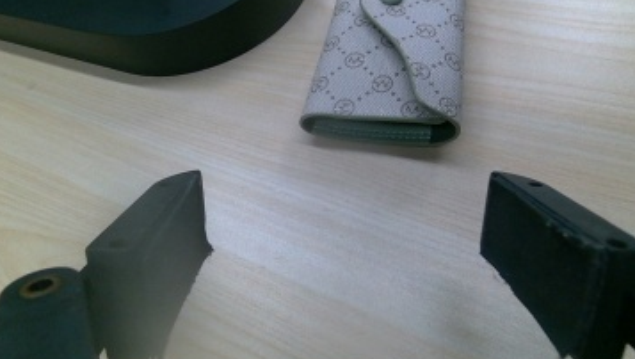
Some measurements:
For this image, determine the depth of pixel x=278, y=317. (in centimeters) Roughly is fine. 14 cm
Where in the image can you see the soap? I can't find the soap in this picture.
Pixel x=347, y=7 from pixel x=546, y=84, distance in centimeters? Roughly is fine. 10 cm
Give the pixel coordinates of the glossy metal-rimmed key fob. The camera can't see the glossy metal-rimmed key fob from here.
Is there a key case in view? yes
